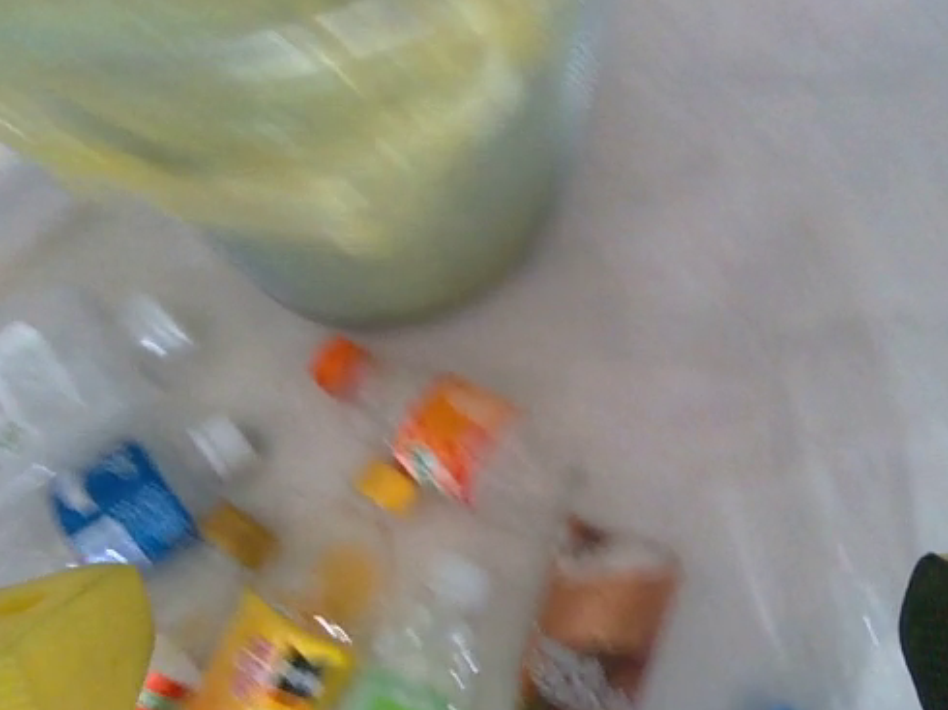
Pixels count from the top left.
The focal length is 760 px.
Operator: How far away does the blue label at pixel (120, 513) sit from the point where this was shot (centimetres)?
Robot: 35.2
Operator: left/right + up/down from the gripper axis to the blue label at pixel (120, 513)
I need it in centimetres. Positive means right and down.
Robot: -18.5, 16.7
